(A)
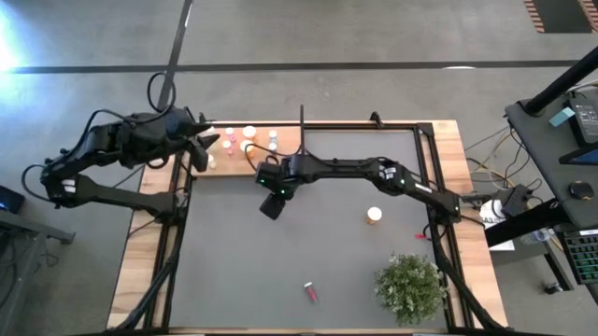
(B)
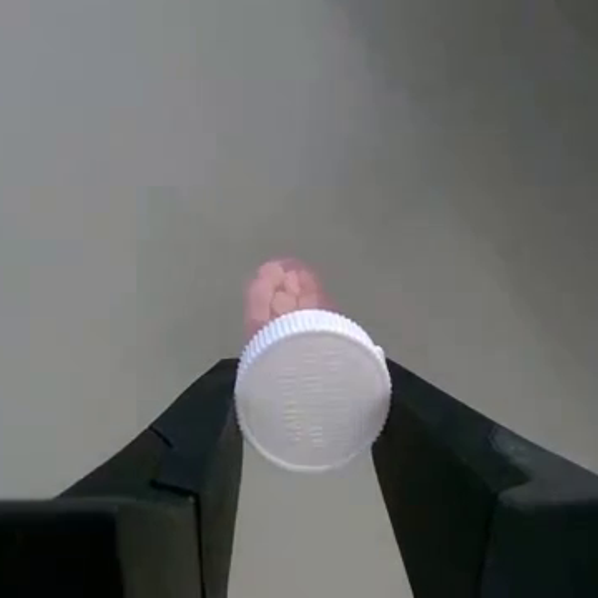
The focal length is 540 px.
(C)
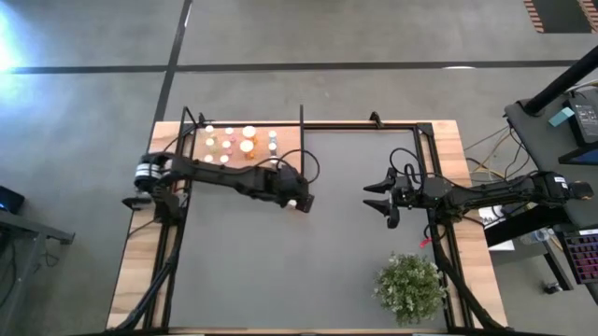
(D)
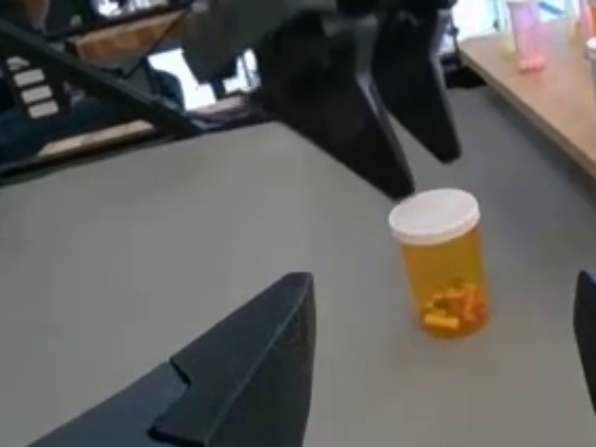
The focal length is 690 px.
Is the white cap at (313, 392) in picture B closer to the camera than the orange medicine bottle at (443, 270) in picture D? yes
